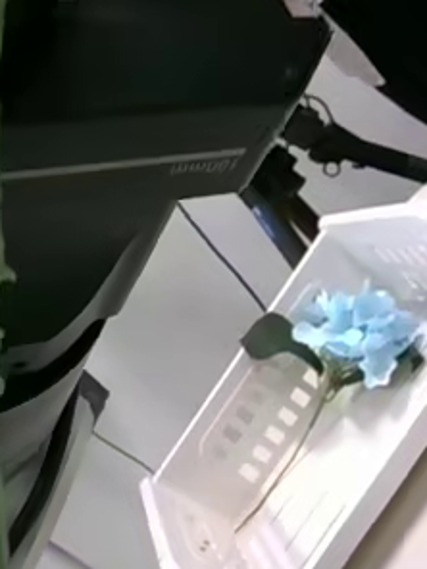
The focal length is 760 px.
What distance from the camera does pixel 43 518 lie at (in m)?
0.23

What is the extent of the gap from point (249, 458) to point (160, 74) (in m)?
0.76

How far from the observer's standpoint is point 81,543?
2220 mm

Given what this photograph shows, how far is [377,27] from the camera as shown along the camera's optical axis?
1611mm

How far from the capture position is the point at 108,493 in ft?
7.37

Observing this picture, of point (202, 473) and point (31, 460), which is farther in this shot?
point (202, 473)

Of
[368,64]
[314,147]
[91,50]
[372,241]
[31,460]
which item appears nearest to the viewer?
[91,50]

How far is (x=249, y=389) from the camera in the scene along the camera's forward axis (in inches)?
32.89

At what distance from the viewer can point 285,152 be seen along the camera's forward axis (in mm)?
1236

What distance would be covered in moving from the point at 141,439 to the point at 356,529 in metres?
1.76

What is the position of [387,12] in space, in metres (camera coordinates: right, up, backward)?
(0.351, 0.556, -1.585)

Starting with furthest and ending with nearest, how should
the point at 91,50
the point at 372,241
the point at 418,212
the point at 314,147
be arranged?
1. the point at 314,147
2. the point at 372,241
3. the point at 418,212
4. the point at 91,50

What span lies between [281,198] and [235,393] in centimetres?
48.6

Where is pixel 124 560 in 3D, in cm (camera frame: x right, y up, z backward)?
(-26.8, -82.5, -224.4)

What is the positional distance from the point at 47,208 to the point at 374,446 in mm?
618

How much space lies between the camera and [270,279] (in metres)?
2.34

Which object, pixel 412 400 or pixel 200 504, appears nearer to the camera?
pixel 412 400

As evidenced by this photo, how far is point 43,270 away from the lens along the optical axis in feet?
0.41

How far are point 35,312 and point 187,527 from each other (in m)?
0.64

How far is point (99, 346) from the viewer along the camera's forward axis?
227.9 centimetres

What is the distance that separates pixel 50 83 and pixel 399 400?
641 millimetres

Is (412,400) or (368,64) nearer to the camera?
(412,400)

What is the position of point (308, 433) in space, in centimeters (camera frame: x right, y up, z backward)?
(9.9, -15.8, -81.8)
